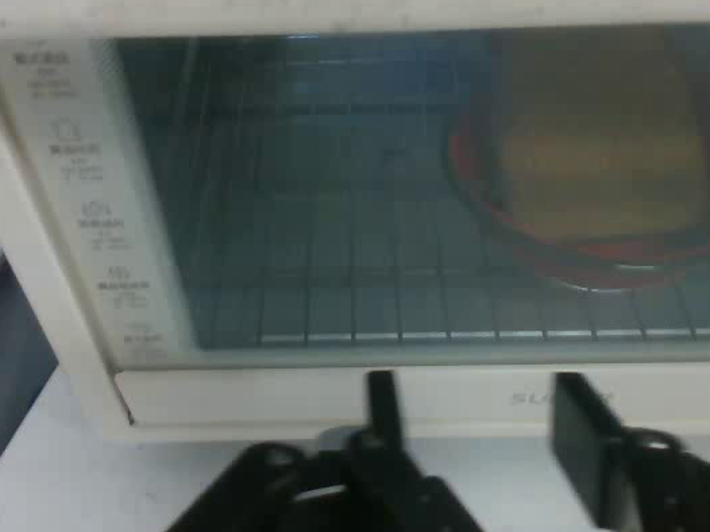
1. Give the depth of the point at column 485, row 303 relative to the camera. Tell me briefly.
It's roughly 35.9 centimeters from the lens.
2. Which one's nearer, the point at column 107, row 47 or the point at column 683, row 312? Tell me briefly.
The point at column 107, row 47 is closer to the camera.
3. Is it more than 20 centimeters from the camera to the point at column 690, row 421?
yep
4. How far into the scene is the point at column 702, row 371, counting from the camera? Tell me briefly.
That's 35.1 centimeters.
5. what is distance of the point at column 50, row 319 to the camera
Tell me briefly.
The camera is 32.2 centimeters from the point at column 50, row 319.
6. Depth estimate for the point at column 116, row 53, please. Tell me briefly.
It's about 23.7 centimeters away.
